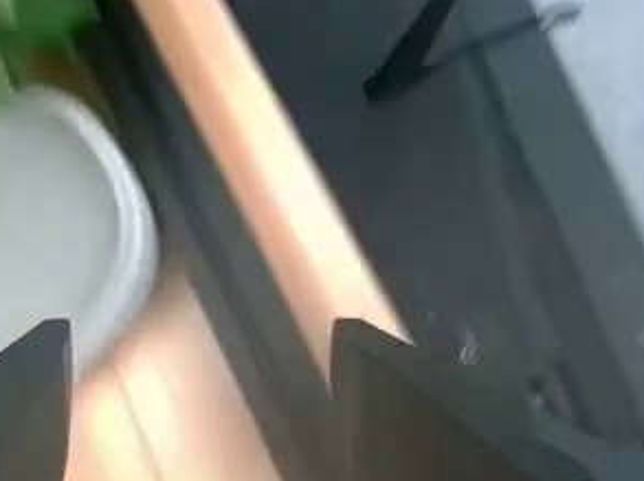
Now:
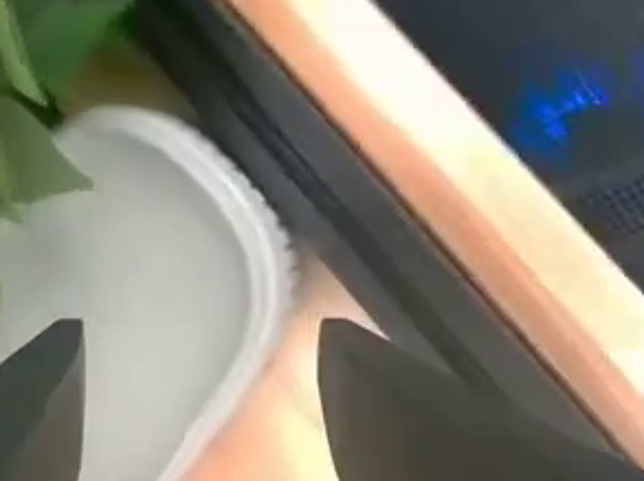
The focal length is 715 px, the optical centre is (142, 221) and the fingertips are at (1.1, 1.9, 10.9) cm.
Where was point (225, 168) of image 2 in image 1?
[126, 164]
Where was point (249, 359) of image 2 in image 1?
[98, 332]
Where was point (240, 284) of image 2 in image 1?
[105, 257]
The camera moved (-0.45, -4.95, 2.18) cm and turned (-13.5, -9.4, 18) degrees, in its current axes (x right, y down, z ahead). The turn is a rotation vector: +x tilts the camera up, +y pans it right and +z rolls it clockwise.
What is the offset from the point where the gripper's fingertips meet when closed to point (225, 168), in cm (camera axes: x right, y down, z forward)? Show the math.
In image 1: (126, 164)
Lens distortion: small
With the camera's turn undone = (126, 164) rotated by (13.5, 9.4, -18) degrees = (199, -21)
Disparity in y = -21 - 168 = -189 px
Pixels from centre = -21 - 221 = -242 px
Depth = (focal length × move down - pixels from centre × move ahead) / disparity = (715 × (-4.95) - (-242) × 2.18) / (-189) = (-3539.25 - (-527.56)) / (-189) = -3011.69 / (-189) = 15.9 cm
Right of the camera = (x - centre x) × depth / focal length = (225 - 142) × 15.9 / 715 = 1.8 cm
Down from the camera = (y - centre y) × depth / focal length = (168 - 221) × 15.9 / 715 = -1.2 cm
Offset = (right, down, depth) - fingertips = (1.8, -1.2, 15.9) - (1.1, 1.9, 10.9) = (0.7, -3.1, 5.0) cm
Is that point where the fingertips would close? no
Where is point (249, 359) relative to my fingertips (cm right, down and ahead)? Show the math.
In image 1: (98, 332)
Lens distortion: small
With the camera's turn undone = (98, 332) rotated by (13.5, 9.4, -18) degrees = (224, 155)
Disparity in y = 155 - 359 = -204 px
Pixels from centre = 155 - 221 = -66 px
Depth = (focal length × move down - pixels from centre × move ahead) / disparity = (715 × (-4.95) - (-66) × 2.18) / (-204) = (-3539.25 - (-143.88)) / (-204) = -3395.37 / (-204) = 16.6 cm
Right of the camera = (x - centre x) × depth / focal length = (249 - 142) × 16.6 / 715 = 2.5 cm
Down from the camera = (y - centre y) × depth / focal length = (359 - 221) × 16.6 / 715 = 3.2 cm
Offset = (right, down, depth) - fingertips = (2.5, 3.2, 16.6) - (1.1, 1.9, 10.9) = (1.4, 1.3, 5.7) cm
Is that point where the fingertips would close? no
